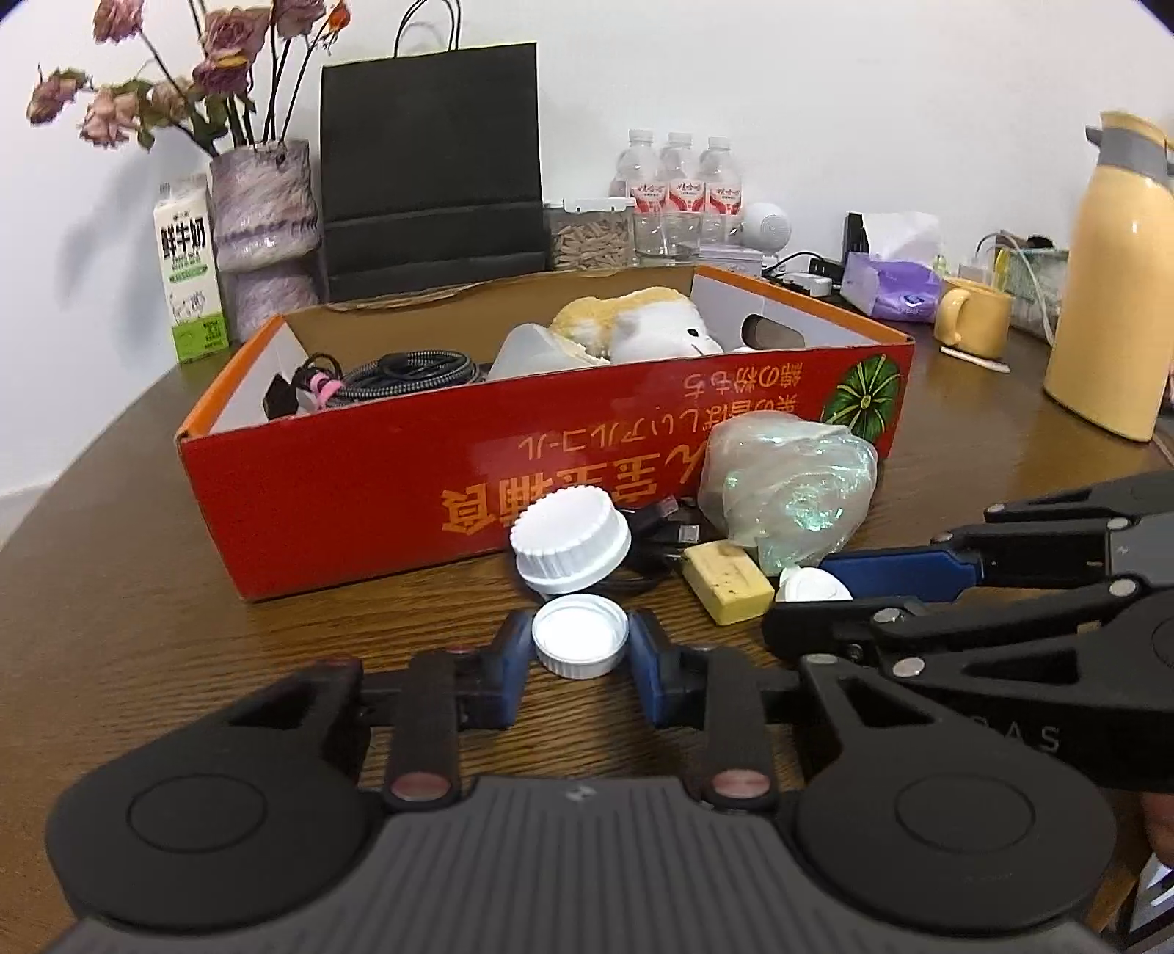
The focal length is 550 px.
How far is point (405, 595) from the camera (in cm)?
19.7
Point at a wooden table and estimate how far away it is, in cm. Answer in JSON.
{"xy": [184, 588], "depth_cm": 19.6}
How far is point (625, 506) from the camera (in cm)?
22.6
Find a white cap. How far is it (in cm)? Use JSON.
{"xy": [580, 635], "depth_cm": 16.0}
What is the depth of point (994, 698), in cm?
7.3
